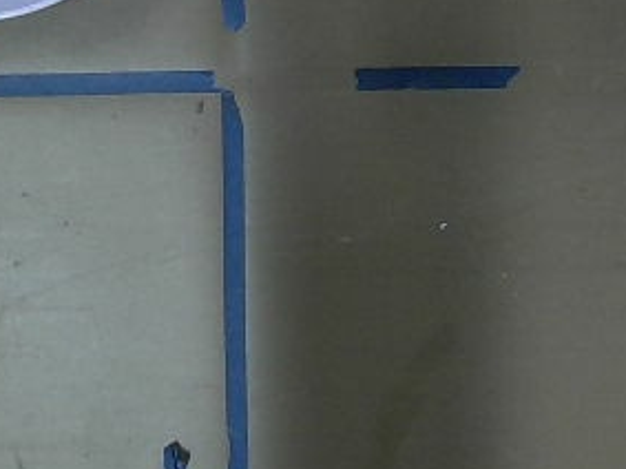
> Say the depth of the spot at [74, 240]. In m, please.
Somewhere near 0.471 m.
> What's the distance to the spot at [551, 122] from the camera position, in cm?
47.1 cm from the camera.
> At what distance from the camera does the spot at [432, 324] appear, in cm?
49.0 cm or so.
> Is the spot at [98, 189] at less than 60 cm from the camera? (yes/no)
yes
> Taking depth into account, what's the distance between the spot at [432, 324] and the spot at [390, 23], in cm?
The distance is about 14.2 cm.
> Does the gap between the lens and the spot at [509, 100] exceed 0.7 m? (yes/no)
no
